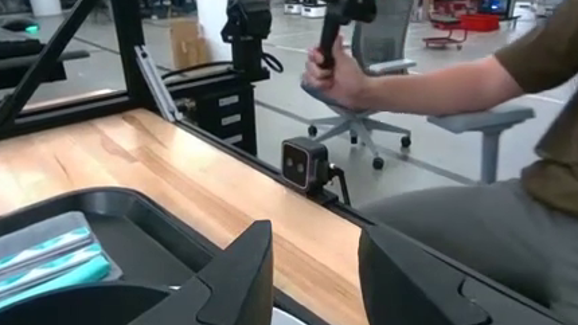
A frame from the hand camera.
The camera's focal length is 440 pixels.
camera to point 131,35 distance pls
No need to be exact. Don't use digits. Seventy-nine centimetres.
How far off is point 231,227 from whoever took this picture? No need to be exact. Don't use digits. Forty-three centimetres.
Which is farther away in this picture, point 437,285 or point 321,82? Point 321,82.
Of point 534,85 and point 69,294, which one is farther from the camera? Point 534,85.
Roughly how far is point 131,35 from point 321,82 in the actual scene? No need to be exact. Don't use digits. Forty centimetres.
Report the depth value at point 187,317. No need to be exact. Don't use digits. Six centimetres.
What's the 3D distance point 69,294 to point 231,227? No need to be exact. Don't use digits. Seventeen centimetres.
